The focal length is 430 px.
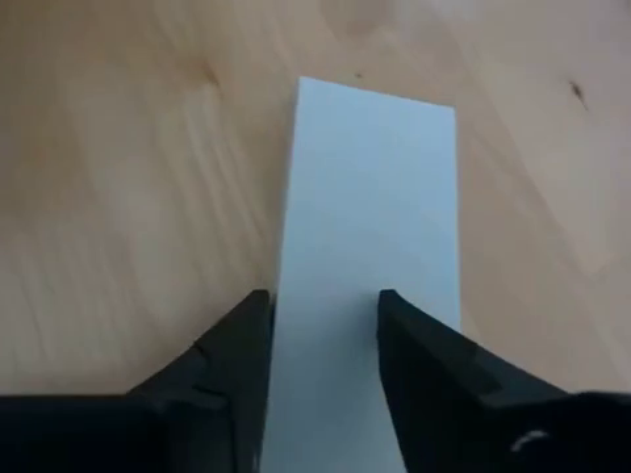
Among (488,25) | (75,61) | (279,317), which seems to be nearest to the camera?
(279,317)

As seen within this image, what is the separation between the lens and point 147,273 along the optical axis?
0.377ft

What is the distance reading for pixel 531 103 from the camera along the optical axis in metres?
0.162

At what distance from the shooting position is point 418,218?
116 mm

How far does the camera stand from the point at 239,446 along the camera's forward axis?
2.68 inches

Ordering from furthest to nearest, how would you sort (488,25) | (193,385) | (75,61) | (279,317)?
(488,25) → (75,61) → (279,317) → (193,385)

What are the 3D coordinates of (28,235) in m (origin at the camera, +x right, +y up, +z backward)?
(-0.077, 0.000, -0.109)

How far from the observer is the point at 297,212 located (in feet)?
0.355

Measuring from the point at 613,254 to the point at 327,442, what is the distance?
4.76 inches

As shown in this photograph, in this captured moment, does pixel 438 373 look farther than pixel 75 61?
No

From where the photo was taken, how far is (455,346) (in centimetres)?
7.7

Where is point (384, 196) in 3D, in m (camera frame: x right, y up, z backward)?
(0.018, 0.010, -0.115)

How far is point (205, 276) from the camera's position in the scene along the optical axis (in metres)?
0.119

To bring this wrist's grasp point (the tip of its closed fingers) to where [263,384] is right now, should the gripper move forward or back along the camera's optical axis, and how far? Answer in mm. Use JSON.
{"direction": "back", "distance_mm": 21}

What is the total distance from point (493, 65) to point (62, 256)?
0.514 ft

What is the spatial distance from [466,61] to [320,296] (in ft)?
0.355

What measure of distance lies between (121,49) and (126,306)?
0.257 ft

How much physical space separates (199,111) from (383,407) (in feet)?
0.319

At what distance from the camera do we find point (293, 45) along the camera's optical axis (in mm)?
143

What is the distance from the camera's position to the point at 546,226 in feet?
0.495

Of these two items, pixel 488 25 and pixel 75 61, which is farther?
pixel 488 25

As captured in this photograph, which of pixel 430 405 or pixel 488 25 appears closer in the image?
pixel 430 405

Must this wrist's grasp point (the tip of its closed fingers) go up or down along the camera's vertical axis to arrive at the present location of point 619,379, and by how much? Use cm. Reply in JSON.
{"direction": "down", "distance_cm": 2.6}

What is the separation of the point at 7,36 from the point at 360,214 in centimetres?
11.5

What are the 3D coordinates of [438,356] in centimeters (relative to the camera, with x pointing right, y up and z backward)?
(2.0, -2.0, -7.3)

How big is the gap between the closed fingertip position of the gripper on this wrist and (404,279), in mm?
22

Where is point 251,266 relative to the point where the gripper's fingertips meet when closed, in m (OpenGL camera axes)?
(-0.020, 0.011, -0.013)
